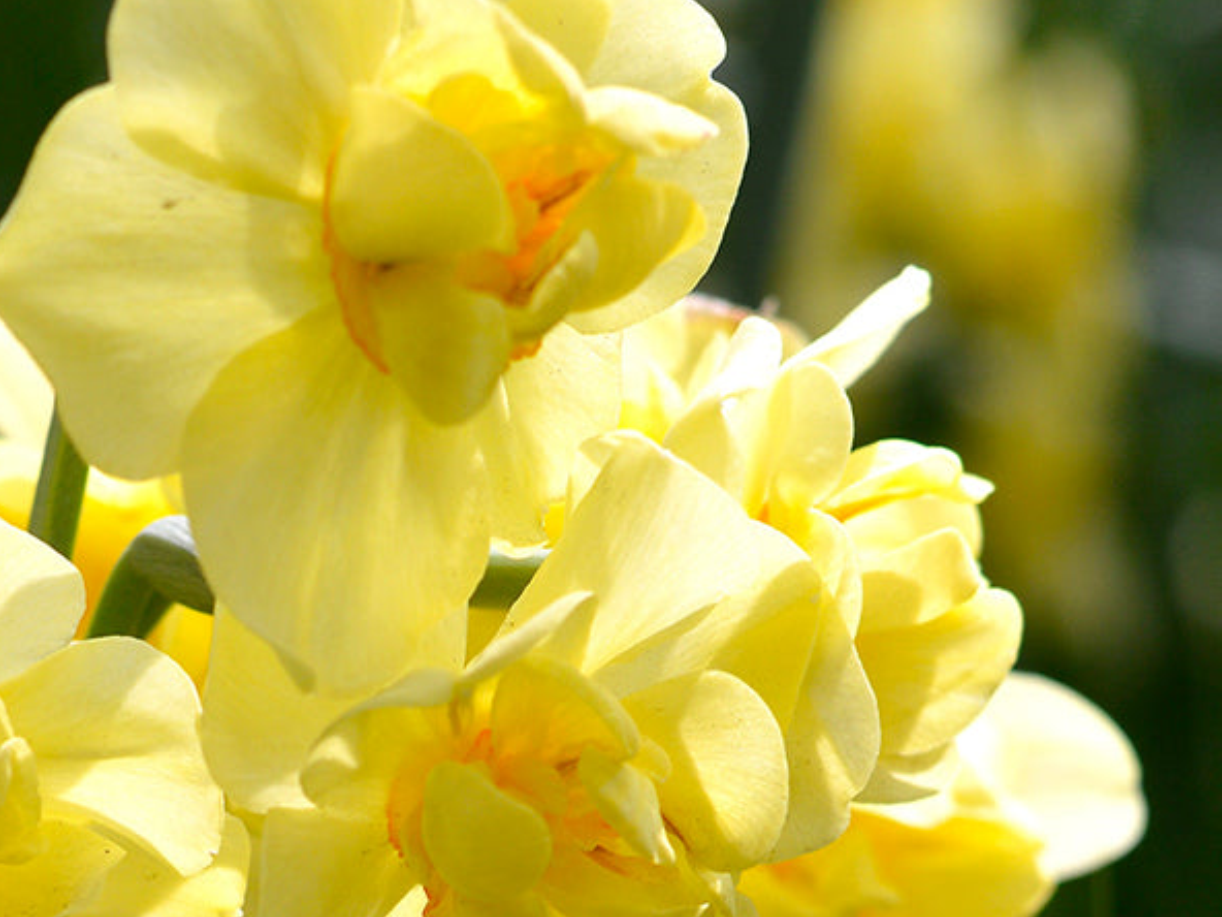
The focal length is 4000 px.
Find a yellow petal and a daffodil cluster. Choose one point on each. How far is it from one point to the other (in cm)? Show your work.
Yellow petal: pixel (141, 281), depth ≈ 19.0 cm
Daffodil cluster: pixel (368, 773), depth ≈ 18.8 cm
Difference across the image ≈ 2.6 cm
Depth difference = 19.0 - 18.8 = 0.2 cm
Straight-line distance = √(difference across the image² + depth difference²) = √(2.6² + 0.2²) = 2.6 cm
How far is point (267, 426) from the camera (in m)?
0.19
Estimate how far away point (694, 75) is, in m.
0.19
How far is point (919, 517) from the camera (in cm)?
20.4
